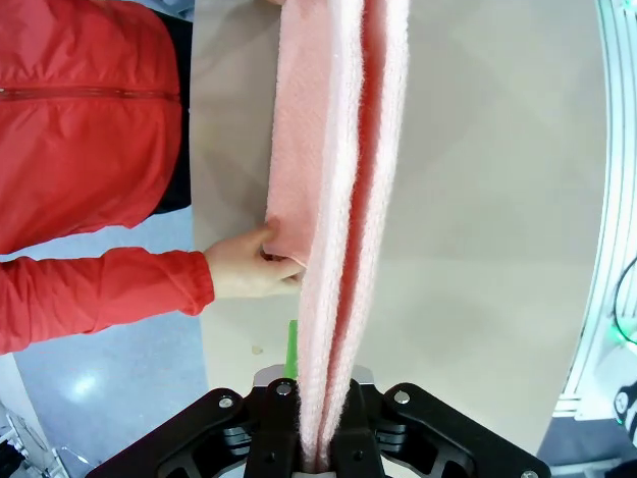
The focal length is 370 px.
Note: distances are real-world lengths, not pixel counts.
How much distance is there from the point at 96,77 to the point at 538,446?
2.831ft

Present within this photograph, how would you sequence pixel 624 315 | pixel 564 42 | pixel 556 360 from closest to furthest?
pixel 564 42, pixel 556 360, pixel 624 315

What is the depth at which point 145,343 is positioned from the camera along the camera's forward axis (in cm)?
180.2

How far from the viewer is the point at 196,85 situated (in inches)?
19.87

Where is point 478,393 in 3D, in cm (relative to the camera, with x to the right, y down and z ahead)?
(24.6, 23.6, 49.6)

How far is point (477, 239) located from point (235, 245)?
0.308 m

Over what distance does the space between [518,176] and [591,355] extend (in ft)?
1.451

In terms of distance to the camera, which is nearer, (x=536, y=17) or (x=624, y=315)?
(x=536, y=17)

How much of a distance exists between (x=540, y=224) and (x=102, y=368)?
2.406 meters

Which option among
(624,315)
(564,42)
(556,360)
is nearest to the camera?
(564,42)

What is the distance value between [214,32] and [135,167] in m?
0.234

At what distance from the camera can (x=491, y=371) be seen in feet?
1.590

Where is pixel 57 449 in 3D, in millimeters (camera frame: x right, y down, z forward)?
(-2525, 2034, 2504)

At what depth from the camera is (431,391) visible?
51.3cm

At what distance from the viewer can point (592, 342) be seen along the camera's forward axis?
0.560m

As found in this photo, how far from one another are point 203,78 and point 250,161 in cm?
15.1

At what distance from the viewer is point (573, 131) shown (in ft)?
1.284

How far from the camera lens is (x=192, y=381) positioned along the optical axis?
1.779 metres

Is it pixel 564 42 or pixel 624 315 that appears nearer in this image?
pixel 564 42

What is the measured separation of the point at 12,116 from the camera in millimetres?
271

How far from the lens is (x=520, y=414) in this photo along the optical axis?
486 mm

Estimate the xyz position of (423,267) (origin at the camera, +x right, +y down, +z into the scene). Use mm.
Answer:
(140, 38, 480)
